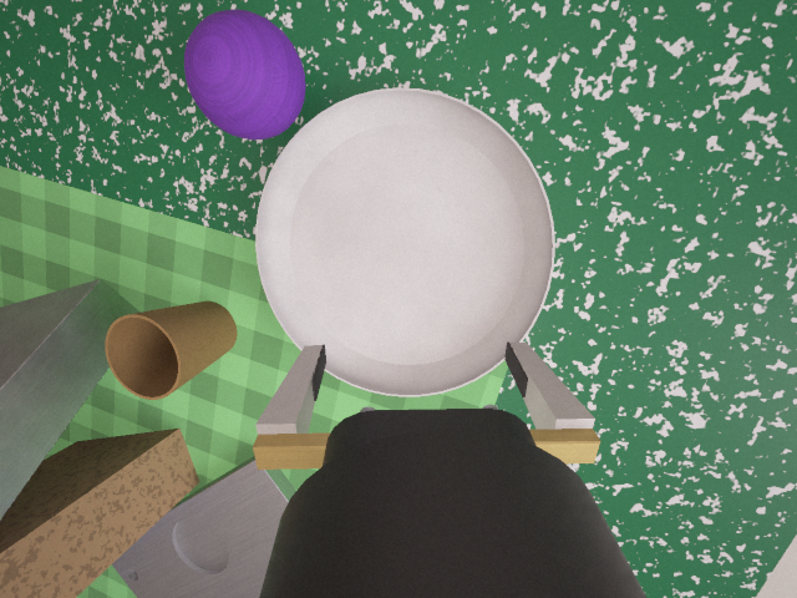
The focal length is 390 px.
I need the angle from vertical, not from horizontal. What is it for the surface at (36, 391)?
around 0 deg
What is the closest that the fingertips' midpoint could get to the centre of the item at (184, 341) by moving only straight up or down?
around 15.8 cm
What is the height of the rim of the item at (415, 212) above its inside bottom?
around 1.6 cm
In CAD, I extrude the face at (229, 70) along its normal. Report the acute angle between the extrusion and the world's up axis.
around 21 deg
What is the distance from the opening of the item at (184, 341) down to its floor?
around 5.1 cm
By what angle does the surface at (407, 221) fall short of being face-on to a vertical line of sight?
around 0 deg
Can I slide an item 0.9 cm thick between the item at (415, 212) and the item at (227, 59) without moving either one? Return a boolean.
false
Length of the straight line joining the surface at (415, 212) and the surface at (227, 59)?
around 11.1 cm
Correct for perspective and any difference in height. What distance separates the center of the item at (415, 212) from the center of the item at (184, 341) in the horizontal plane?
around 14.5 cm
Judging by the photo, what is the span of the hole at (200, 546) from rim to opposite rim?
around 5.2 cm
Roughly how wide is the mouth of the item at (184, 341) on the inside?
around 4.7 cm
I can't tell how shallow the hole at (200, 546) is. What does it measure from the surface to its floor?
around 0.3 cm
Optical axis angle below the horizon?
around 71 deg
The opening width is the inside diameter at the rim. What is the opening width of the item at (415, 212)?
around 16.1 cm
